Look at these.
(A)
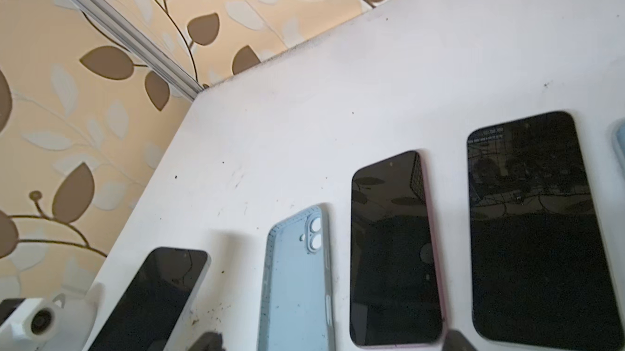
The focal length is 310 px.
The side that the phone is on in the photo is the right.
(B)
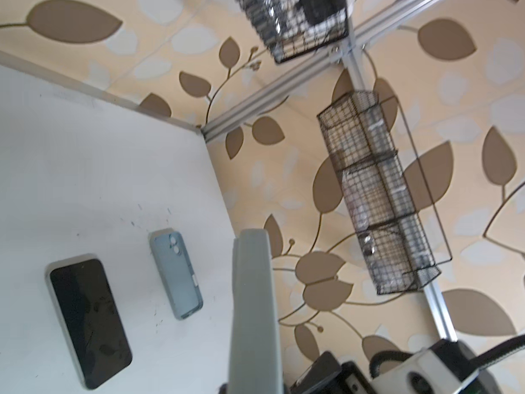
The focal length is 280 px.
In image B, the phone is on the left.
